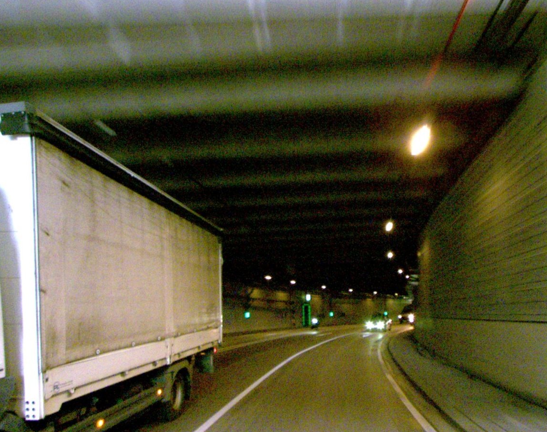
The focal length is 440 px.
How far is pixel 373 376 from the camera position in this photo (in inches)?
419

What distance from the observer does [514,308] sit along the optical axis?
696 cm

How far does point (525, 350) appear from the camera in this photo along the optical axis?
639 centimetres

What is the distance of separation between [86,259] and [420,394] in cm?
664

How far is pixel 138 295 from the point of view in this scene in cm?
487

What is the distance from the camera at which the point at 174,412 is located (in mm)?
6209

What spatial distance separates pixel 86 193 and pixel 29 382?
1.69 metres

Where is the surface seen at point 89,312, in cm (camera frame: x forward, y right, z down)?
(395, -161, 87)

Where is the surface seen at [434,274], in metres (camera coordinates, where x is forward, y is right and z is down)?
(14.15, 5.44, 1.93)

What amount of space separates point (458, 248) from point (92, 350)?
9.36 metres

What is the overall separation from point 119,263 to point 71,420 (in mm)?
1558

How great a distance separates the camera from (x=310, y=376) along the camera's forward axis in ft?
35.2

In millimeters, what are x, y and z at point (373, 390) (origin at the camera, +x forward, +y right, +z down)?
(8710, 2166, 3724)

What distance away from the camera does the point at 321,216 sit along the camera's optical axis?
51.3 ft

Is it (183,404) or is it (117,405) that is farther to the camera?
(183,404)

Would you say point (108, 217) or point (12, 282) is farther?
point (108, 217)

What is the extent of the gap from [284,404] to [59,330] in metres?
5.04

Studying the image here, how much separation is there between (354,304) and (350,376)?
50.0 metres

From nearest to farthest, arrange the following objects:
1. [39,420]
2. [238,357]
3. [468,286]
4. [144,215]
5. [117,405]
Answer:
1. [39,420]
2. [117,405]
3. [144,215]
4. [468,286]
5. [238,357]

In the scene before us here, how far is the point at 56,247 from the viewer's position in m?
3.62

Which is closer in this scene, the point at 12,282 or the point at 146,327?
the point at 12,282

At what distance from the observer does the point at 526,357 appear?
634 centimetres

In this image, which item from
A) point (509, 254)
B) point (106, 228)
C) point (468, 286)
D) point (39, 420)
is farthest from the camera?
point (468, 286)
